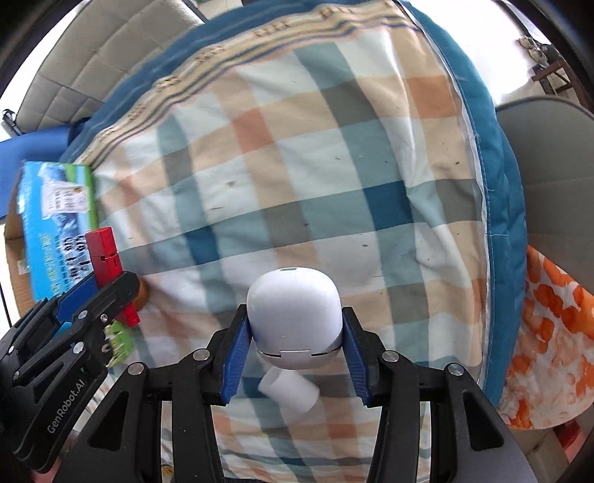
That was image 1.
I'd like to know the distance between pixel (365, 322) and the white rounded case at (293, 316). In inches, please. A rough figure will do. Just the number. 3
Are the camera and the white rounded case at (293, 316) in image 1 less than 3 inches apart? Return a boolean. false
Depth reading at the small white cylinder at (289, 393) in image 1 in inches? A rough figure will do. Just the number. 7
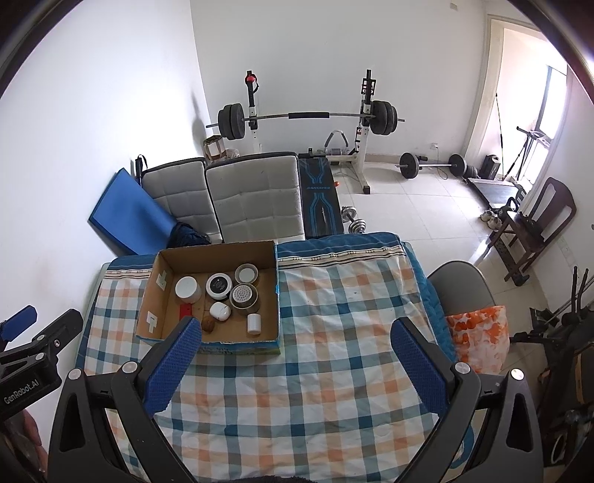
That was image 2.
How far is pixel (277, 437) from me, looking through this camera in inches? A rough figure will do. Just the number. 14
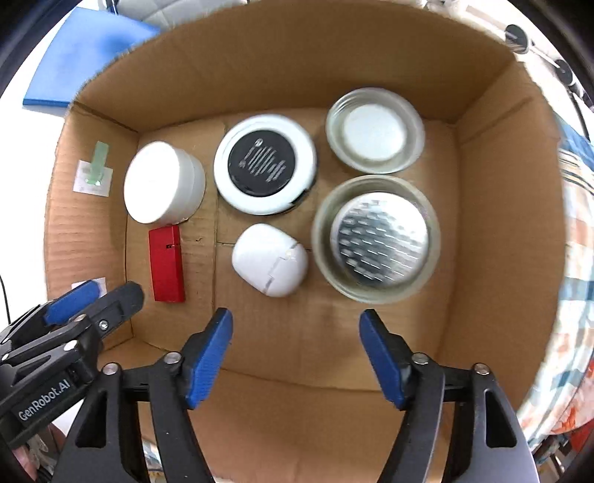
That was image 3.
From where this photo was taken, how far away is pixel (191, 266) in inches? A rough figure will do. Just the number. 7
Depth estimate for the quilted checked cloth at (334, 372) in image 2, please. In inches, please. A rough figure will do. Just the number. 17
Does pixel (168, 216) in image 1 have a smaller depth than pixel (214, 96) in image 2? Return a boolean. true
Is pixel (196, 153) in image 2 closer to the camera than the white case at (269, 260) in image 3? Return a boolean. false
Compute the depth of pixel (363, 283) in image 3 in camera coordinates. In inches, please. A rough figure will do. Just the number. 4
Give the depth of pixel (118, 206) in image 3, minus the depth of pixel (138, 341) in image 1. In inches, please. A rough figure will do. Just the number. -2
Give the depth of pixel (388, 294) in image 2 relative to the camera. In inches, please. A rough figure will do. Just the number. 21
